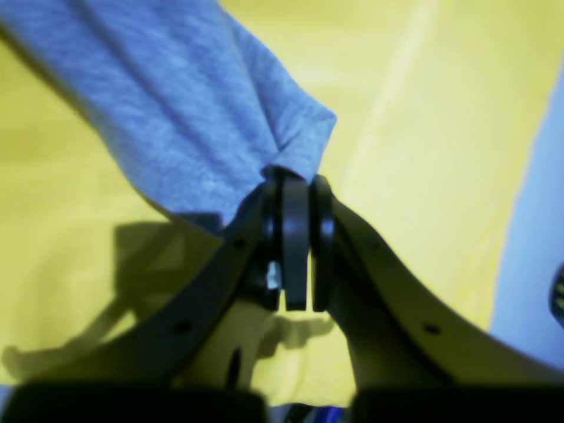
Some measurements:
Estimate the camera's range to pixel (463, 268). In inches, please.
12.3 inches
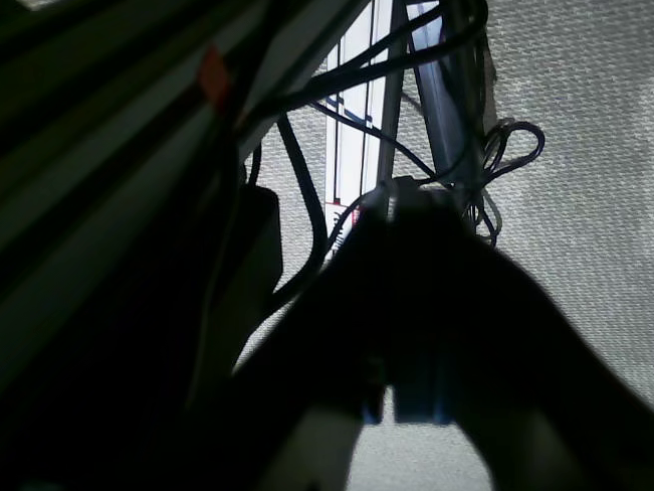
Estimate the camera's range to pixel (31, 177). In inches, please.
5.6 inches
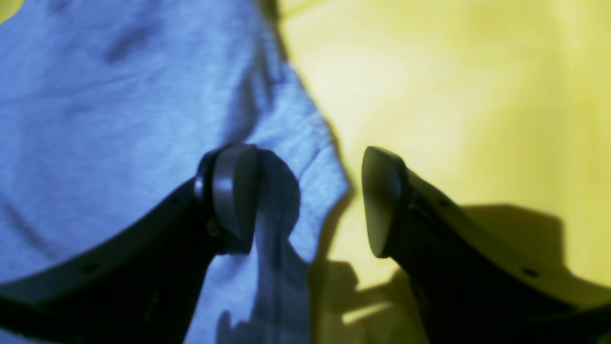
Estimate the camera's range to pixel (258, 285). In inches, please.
4.6 inches
